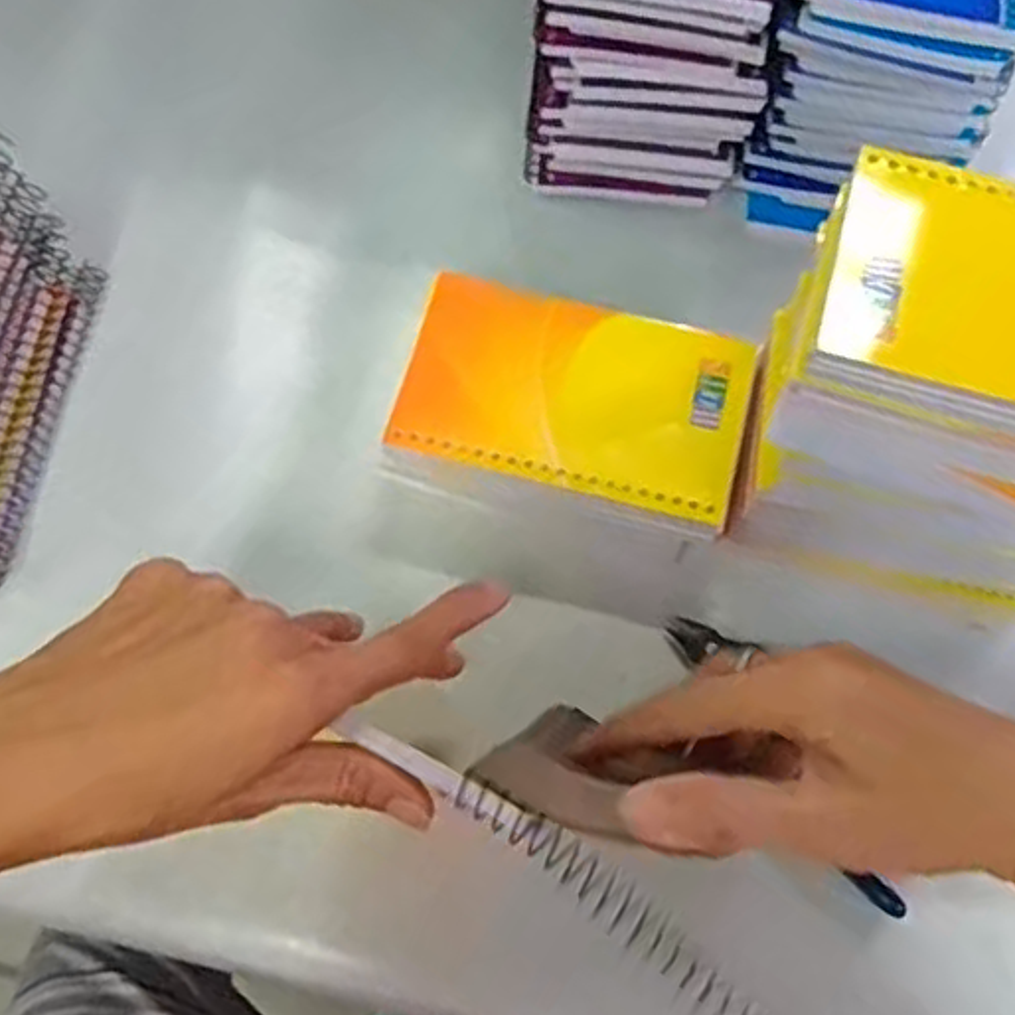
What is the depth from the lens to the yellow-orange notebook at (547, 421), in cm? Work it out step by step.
Opposite edges: (404, 369), (743, 448)
Real span parallel to the image plane ≈ 13.8 cm
Span in pixels = √((743 - 404)² + (448 - 369)²) = 348 px
Focal length ≈ 1120 px
Distance = focal length · real span / span in pixels = 1120 · 13.8 / 348 = 44.4 cm
